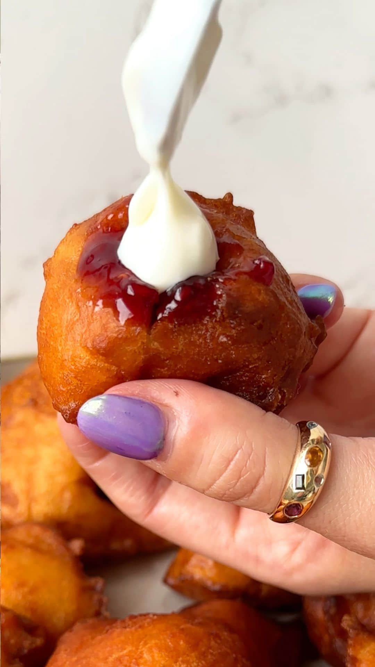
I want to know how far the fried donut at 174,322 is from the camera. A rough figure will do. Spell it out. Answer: nineteen centimetres
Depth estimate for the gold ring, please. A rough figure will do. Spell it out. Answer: twenty centimetres
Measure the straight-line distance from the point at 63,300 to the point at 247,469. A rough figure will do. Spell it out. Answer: five centimetres
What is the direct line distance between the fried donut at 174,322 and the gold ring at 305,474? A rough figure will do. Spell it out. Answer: four centimetres
